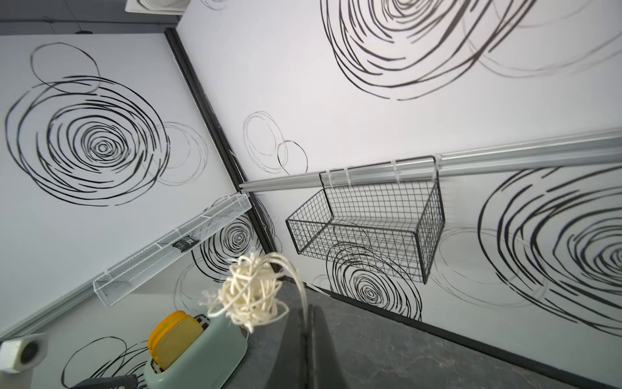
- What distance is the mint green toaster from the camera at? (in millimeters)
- 578 mm.
